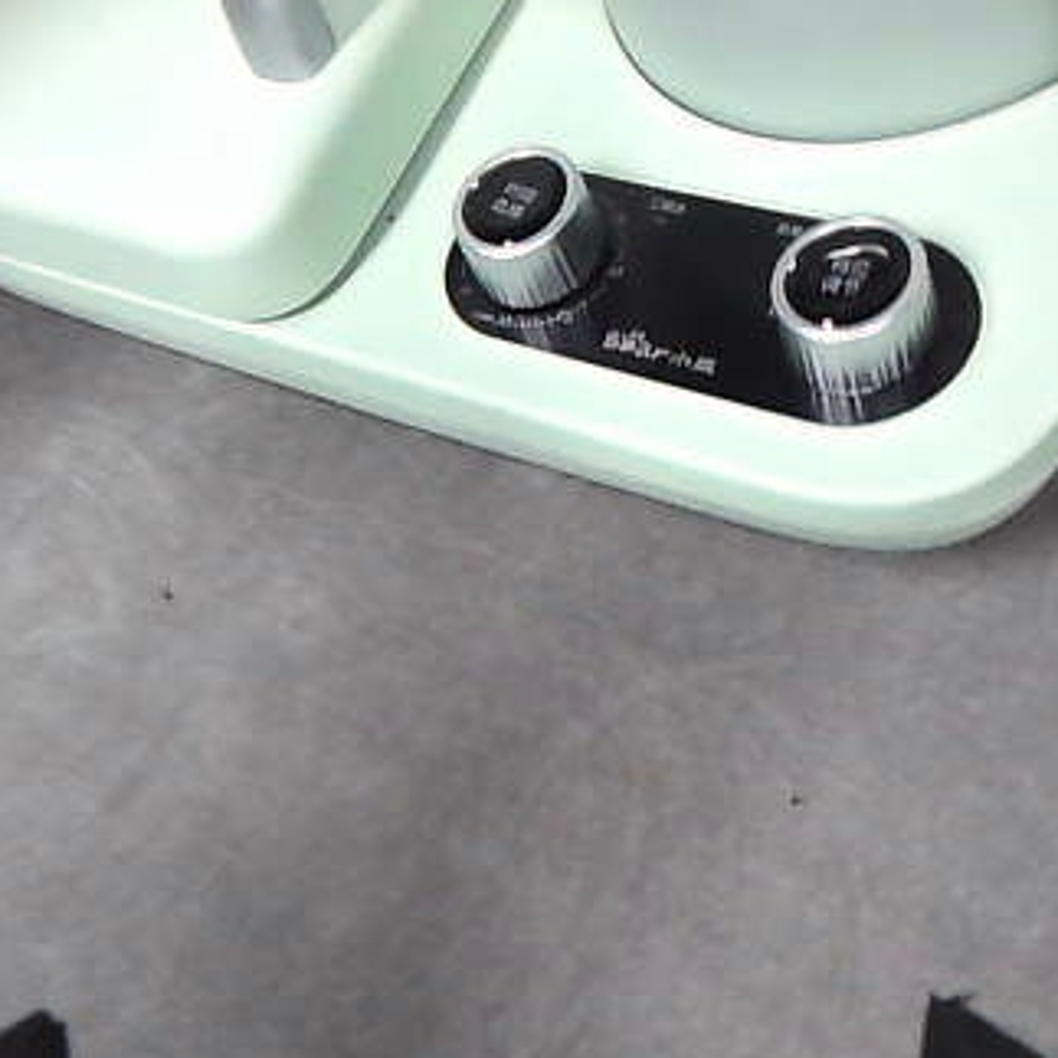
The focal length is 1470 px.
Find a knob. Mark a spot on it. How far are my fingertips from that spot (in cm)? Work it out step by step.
Where the fingertips would meet: at (500, 1057), depth: about 12.3 cm
Knob: at (532, 230), depth: about 35.2 cm
Forward = object depth - fingertip depth = 35.2 - 12.3 = 22.9 cm
Right of the fingertips: about 0.9 cm
Down from the fingertips: about -14.2 cm
Distance = sqrt(forward^2 + right^2 + down^2) = sqrt(22.9^2 + 0.9^2 + (-14.2)^2) = 27.0 cm
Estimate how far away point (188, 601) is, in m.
0.44
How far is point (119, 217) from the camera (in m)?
0.38
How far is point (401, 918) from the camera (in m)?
0.37
